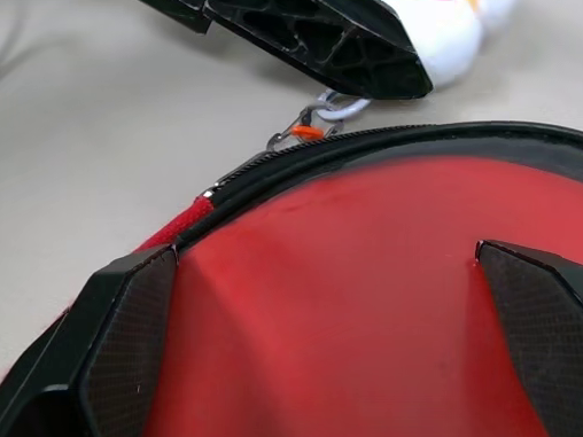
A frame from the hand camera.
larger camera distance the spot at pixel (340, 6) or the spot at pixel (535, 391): spot at pixel (340, 6)
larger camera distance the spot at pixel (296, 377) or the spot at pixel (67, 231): spot at pixel (67, 231)
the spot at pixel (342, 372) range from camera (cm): 9
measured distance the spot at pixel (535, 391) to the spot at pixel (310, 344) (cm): 4
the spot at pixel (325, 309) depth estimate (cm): 10
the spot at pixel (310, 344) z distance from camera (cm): 9
